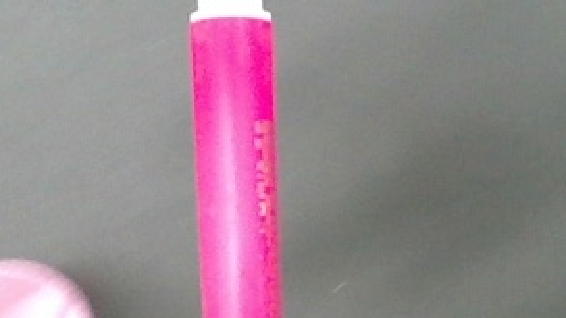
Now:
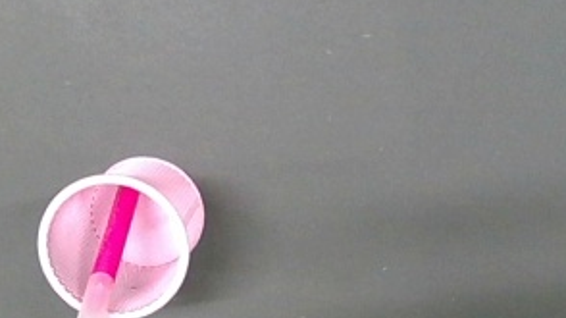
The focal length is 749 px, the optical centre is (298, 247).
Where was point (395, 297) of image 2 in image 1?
[366, 314]
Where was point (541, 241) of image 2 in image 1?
[519, 177]
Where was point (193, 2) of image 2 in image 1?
out of view
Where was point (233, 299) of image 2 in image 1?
out of view
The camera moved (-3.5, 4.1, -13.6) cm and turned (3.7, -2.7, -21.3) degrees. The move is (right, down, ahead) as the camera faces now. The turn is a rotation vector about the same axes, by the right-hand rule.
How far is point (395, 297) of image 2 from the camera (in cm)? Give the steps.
Match in image 1: (366, 314)
Lens distortion: small
Without the rotation = (366, 314) rotated by (-3.7, 2.7, 21.3) degrees = (363, 389)
Disparity in y = 389 − 297 = 92 px
Pixels from centre = 389 − 247 = 142 px
Depth = (focal length × move down − pixels from centre × move ahead) ÷ disparity = (749 × 4.1 − 142 × (-13.6)) ÷ 92 = (3070.9 − (-1931.2)) ÷ 92 = 5002.1 ÷ 92 = 54.4 cm
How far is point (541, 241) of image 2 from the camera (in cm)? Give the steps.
Match in image 1: (519, 177)
Lens distortion: small
Without the rotation = (519, 177) rotated by (-3.7, 2.7, 21.3) degrees = (559, 317)
Disparity in y = 317 − 241 = 76 px
Pixels from centre = 317 − 247 = 70 px
Depth = (focal length × move down − pixels from centre × move ahead) ÷ disparity = (749 × 4.1 − 70 × (-13.6)) ÷ 76 = (3070.9 − (-952)) ÷ 76 = 4022.9 ÷ 76 = 52.9 cm
